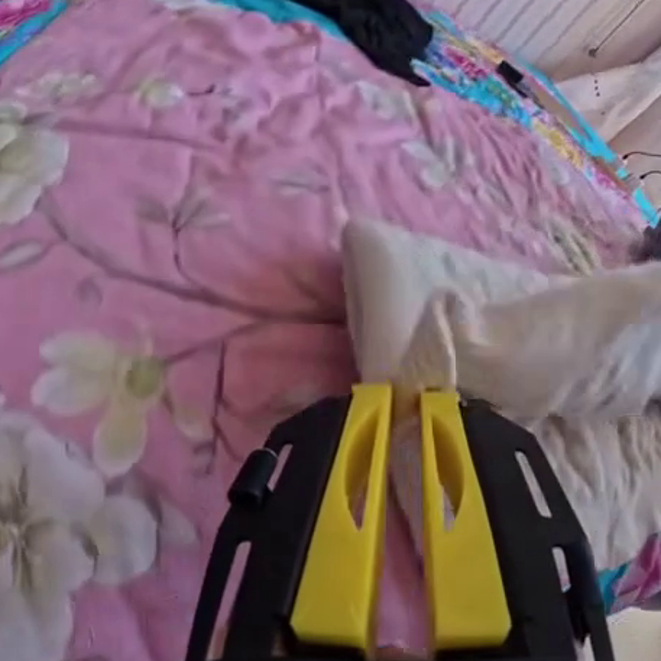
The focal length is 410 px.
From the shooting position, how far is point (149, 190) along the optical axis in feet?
1.08

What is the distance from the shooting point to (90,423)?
0.688 ft

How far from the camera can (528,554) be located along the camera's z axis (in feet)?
0.20

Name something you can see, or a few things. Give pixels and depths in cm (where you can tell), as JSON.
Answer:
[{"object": "pink floral quilt", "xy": [78, 256], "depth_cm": 26.3}, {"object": "white knit long sleeve shirt", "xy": [541, 327]}]

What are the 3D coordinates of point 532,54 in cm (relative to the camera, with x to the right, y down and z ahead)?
(110.5, -171.4, 195.4)

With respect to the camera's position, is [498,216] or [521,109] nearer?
[498,216]

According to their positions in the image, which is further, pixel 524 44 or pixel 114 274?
pixel 524 44

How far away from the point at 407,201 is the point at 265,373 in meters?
0.31

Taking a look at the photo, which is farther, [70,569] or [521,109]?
[521,109]

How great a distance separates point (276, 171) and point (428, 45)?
1.05 m

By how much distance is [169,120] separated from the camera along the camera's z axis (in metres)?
0.39

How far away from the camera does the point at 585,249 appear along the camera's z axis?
70.0 cm

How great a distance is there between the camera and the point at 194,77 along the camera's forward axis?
445mm

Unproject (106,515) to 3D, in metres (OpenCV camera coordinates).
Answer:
(-0.125, 0.093, 0.190)

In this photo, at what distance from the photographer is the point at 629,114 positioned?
1.94 metres

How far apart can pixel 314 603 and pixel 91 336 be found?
0.765 ft

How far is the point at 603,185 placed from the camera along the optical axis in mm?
1178

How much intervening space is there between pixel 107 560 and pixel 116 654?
51 mm
